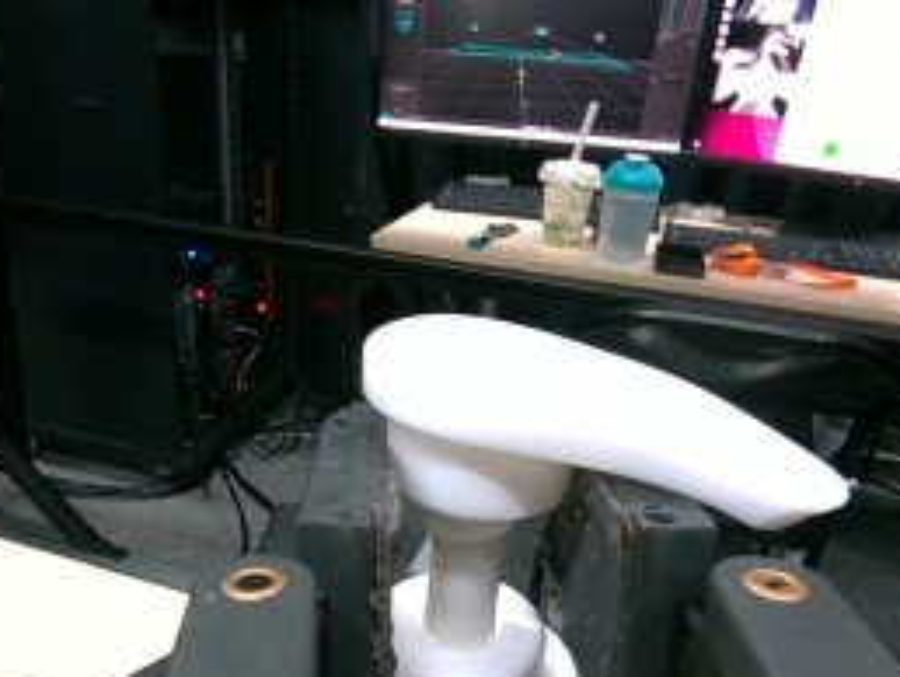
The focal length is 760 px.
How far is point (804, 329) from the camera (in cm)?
93.9
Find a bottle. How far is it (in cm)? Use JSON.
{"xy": [633, 183], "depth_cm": 114.3}
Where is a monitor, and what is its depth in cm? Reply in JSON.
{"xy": [497, 68], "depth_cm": 147.1}
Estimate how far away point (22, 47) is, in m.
1.398
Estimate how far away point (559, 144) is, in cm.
148.6
